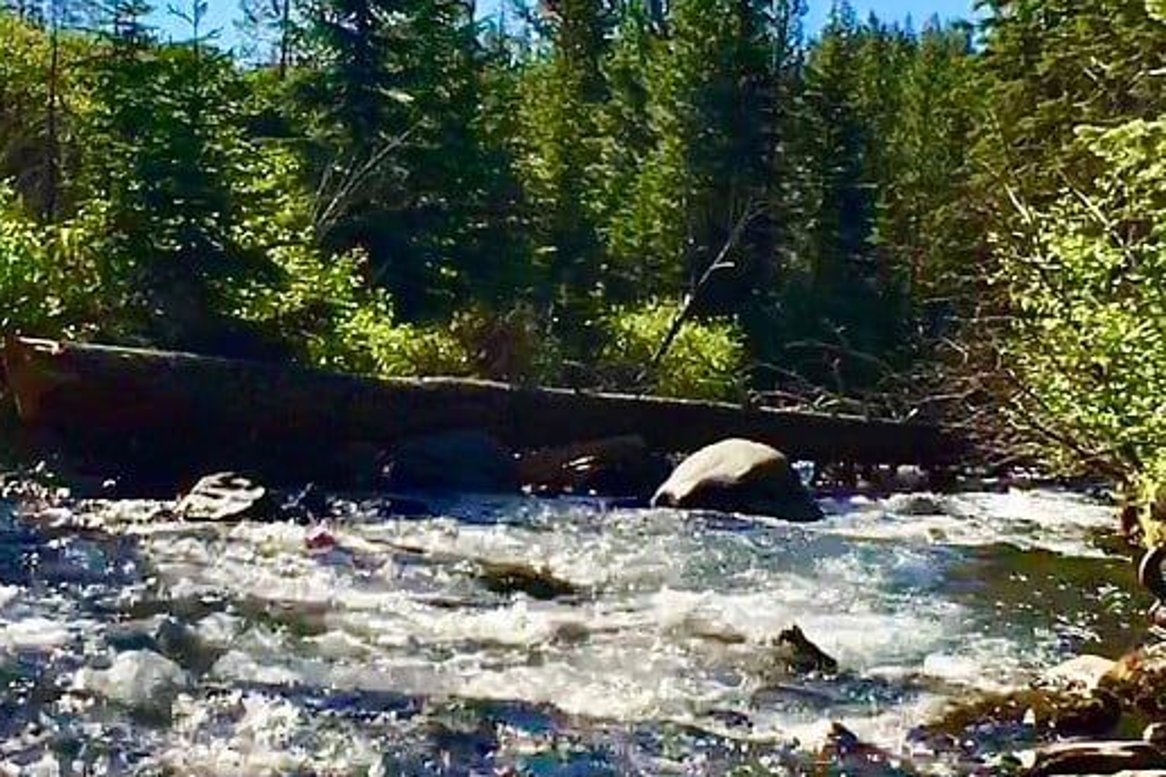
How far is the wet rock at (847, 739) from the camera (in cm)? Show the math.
Opposite edges: (816, 748), (885, 754)
Real size ≈ 37.2 cm
Size in pixels = √((885 - 816)² + (754 - 748)²) = 69 px
Focal length ≈ 1510 px
Distance from the camera = focal length × real size / size in pixels = 1510 × 37.2 / 69 = 814.1 cm
